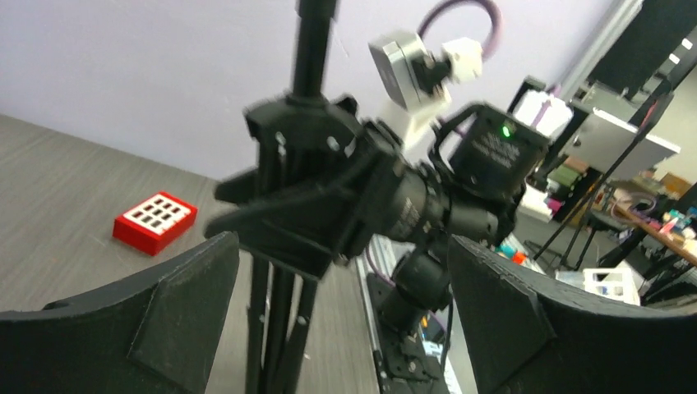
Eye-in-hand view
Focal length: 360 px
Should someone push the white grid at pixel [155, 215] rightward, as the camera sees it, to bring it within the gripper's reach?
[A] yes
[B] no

[A]

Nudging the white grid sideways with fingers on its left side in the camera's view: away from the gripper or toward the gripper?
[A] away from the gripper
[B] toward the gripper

[B]

